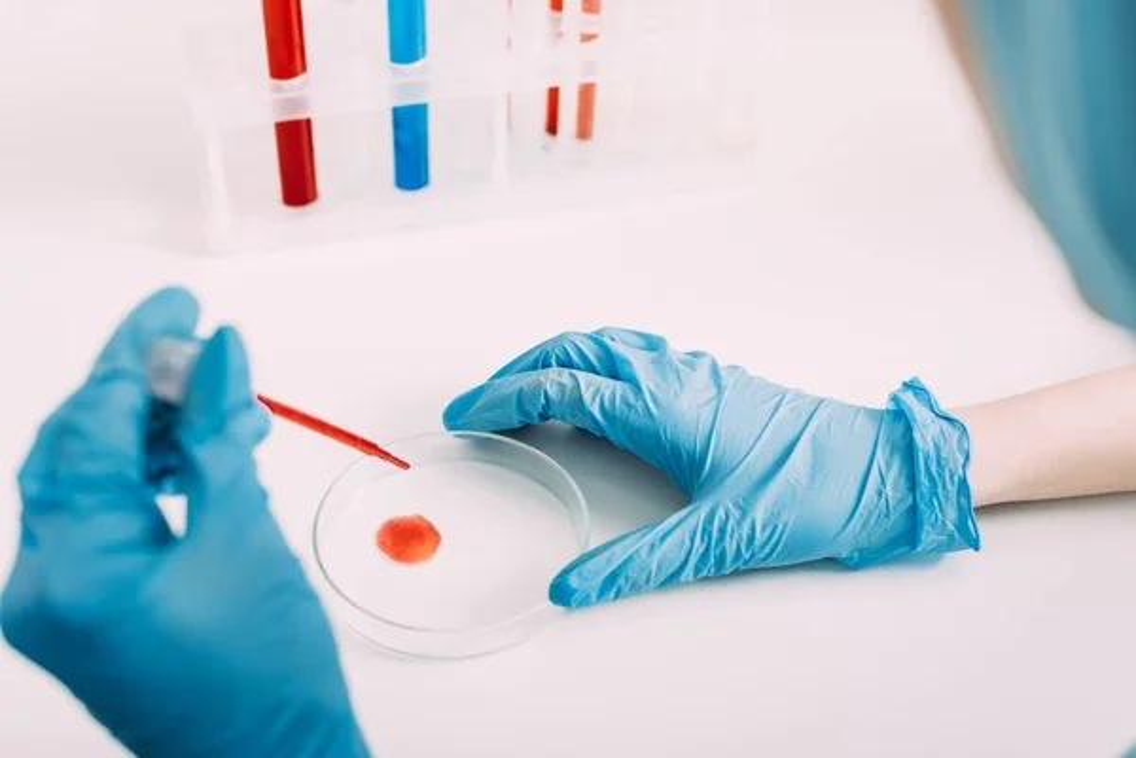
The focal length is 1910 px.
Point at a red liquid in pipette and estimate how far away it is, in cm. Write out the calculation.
Location: (330, 431)
Opposite edges: (256, 397), (409, 467)
Apparent span = √((409 - 256)² + (467 - 397)²) = 168 px
Actual span ≈ 5.6 cm
Distance = focal length · actual span / apparent span = 1910 · 5.6 / 168 = 63.7 cm
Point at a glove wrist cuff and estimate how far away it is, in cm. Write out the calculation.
Location: (938, 472)
Opposite edges: (917, 379), (953, 550)
Apparent span = √((953 - 917)² + (550 - 379)²) = 175 px
Actual span ≈ 6.1 cm
Distance = focal length · actual span / apparent span = 1910 · 6.1 / 175 = 66.6 cm
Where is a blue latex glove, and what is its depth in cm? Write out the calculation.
Location: (739, 463)
Opposite edges: (451, 406), (970, 508)
Apparent span = √((970 - 451)² + (508 - 406)²) = 529 px
Actual span ≈ 18.6 cm
Distance = focal length · actual span / apparent span = 1910 · 18.6 / 529 = 67.2 cm
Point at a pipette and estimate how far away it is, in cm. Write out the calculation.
Location: (182, 364)
Opposite edges: (148, 357), (409, 465)
Apparent span = √((409 - 148)² + (465 - 357)²) = 282 px
Actual span ≈ 8.1 cm
Distance = focal length · actual span / apparent span = 1910 · 8.1 / 282 = 54.9 cm
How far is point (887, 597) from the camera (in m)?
0.661
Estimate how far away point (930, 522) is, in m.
0.661
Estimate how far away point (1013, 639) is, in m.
0.649
